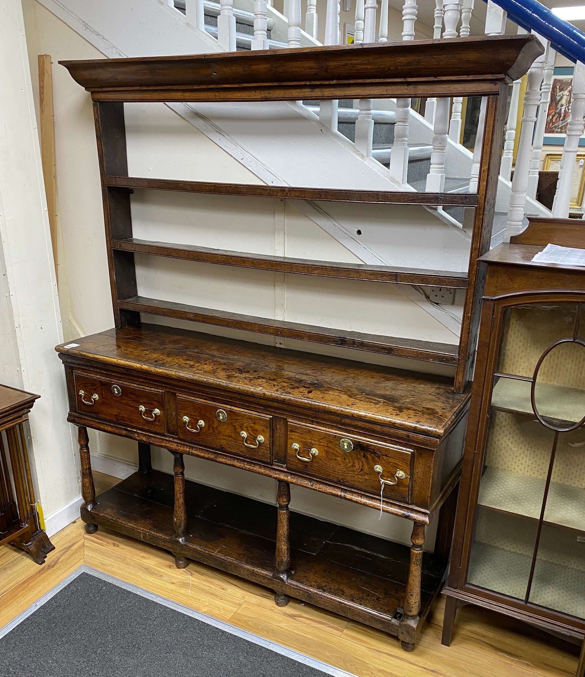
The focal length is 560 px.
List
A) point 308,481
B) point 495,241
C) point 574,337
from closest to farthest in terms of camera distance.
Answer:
1. point 574,337
2. point 308,481
3. point 495,241

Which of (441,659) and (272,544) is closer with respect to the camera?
(441,659)

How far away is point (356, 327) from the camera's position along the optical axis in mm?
2186

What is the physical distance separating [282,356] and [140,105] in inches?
47.6

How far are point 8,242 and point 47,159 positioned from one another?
644 millimetres

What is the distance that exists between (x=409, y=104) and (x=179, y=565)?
1.98 metres

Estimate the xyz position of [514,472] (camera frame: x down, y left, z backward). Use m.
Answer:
(0.44, -0.73, -1.84)

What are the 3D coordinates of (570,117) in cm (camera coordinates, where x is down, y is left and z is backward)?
(-70, -88, -177)

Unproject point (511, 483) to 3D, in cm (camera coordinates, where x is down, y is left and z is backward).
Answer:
(47, -72, -183)

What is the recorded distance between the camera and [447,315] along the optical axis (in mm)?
2008

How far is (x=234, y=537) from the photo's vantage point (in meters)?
2.31

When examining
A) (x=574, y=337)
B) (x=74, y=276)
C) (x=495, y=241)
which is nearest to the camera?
(x=574, y=337)

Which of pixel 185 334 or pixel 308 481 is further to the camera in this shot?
pixel 185 334

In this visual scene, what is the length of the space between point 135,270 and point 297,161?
96cm

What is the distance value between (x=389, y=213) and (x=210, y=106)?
83cm

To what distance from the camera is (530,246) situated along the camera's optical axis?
1807 millimetres

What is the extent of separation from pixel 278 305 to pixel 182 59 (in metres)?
0.96

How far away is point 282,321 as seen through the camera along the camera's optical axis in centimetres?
223

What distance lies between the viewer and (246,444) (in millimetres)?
1991

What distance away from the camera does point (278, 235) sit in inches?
87.8

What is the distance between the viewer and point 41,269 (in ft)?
7.59

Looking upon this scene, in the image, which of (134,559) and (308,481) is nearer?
(308,481)

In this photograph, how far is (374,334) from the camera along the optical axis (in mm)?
2131
